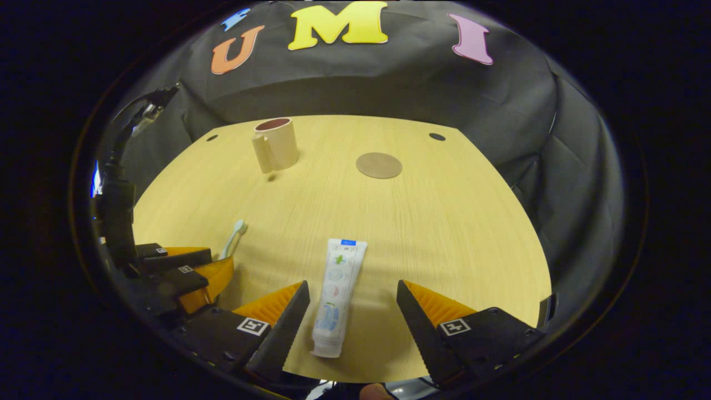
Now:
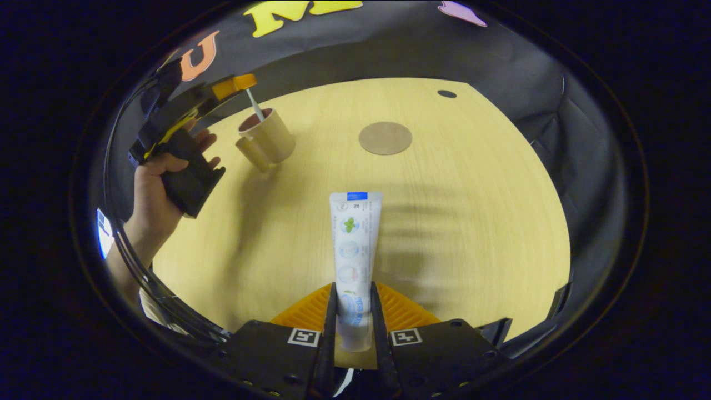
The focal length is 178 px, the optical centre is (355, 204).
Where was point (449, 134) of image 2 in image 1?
[435, 169]
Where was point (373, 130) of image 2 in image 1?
[369, 158]
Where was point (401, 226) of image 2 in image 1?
[388, 236]
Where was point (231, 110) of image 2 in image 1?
[245, 118]
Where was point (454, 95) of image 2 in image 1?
[443, 138]
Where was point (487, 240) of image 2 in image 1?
[465, 254]
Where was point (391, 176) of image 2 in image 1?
[382, 196]
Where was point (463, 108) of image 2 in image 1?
[450, 150]
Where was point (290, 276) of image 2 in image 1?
[271, 271]
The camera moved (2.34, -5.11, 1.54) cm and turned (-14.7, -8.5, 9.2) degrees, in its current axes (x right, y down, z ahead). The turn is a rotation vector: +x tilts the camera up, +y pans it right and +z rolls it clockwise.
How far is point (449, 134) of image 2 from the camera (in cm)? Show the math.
Match in image 1: (435, 169)
Lens distortion: too large to triangulate
Depth by eye ~ 26.6 cm
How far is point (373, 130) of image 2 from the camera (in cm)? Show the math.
Match in image 1: (369, 158)
Lens distortion: too large to triangulate
Depth by eye ~ 29.6 cm
